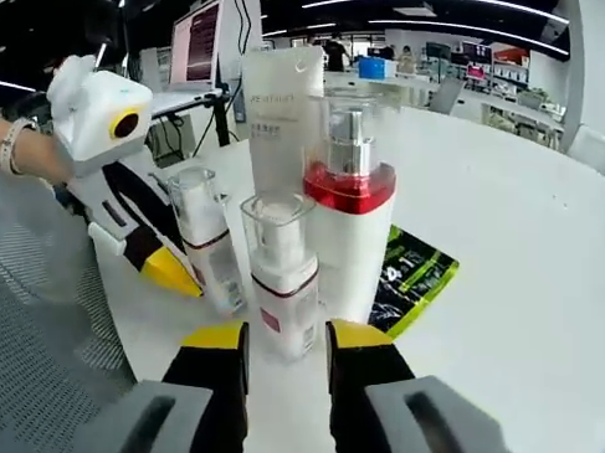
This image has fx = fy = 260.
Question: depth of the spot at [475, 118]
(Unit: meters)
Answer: ~1.734 m

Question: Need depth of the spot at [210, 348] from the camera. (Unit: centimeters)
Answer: ~8.1 cm

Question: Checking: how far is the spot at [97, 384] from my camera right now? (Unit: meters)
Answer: ~0.130 m

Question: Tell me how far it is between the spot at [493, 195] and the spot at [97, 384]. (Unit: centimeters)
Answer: ~54.6 cm

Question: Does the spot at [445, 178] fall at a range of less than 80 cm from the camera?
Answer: Yes

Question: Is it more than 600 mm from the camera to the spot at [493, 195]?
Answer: No

